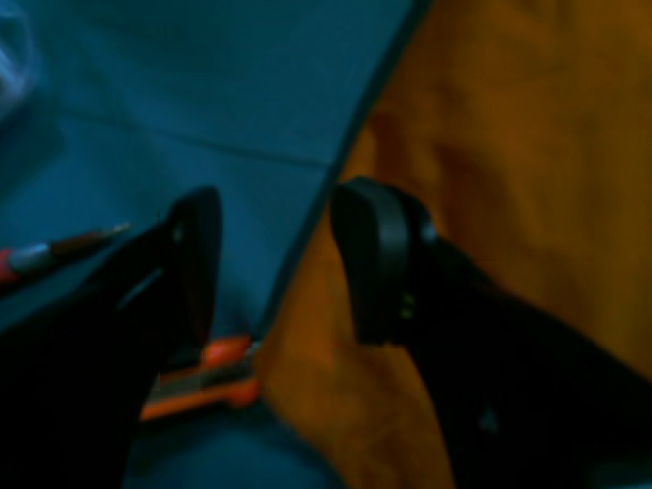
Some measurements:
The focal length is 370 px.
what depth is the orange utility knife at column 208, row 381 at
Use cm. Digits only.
16.5

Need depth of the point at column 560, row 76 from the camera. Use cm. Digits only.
15.1

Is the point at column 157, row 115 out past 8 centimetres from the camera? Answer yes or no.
Yes

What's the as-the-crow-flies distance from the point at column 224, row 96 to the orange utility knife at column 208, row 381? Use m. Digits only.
0.127

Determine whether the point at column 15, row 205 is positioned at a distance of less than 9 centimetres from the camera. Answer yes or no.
No

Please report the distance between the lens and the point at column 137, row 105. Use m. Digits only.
0.155

